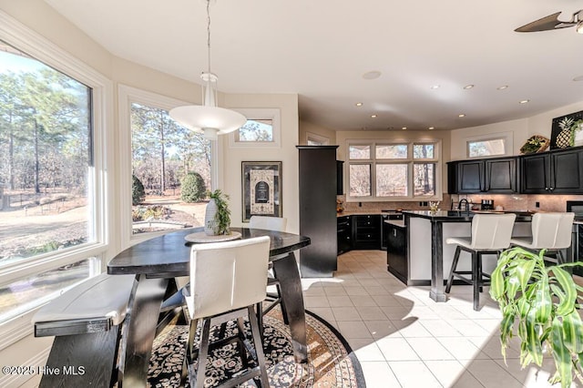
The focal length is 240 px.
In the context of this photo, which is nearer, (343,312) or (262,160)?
(343,312)

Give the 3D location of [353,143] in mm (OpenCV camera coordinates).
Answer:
(1550, -1256, 6016)

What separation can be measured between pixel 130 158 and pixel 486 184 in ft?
21.8

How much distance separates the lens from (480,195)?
18.7 ft

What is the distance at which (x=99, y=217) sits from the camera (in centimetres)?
249

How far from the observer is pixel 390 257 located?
3.91 metres

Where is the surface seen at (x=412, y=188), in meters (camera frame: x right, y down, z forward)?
(2.98, -0.15, 5.98)

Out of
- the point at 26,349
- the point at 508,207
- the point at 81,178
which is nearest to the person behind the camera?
the point at 26,349

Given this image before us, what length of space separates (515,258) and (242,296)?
1297 millimetres

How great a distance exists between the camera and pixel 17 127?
1767 millimetres

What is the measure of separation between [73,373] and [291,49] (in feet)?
10.0

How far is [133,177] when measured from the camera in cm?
284

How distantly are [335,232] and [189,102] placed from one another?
2826 millimetres

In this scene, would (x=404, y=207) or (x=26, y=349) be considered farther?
(x=404, y=207)

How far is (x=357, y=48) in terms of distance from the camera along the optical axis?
2555mm

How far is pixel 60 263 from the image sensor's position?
200 centimetres

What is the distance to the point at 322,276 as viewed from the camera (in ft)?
12.3

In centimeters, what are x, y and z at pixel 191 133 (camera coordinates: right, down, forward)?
(-138, -84, 334)

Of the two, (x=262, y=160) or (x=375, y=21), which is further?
(x=262, y=160)

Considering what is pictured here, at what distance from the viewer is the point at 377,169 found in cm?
602

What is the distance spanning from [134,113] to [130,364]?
102 inches

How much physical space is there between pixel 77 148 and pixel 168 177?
0.97 meters

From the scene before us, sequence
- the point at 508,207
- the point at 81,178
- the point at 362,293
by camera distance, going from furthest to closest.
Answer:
the point at 508,207 → the point at 362,293 → the point at 81,178
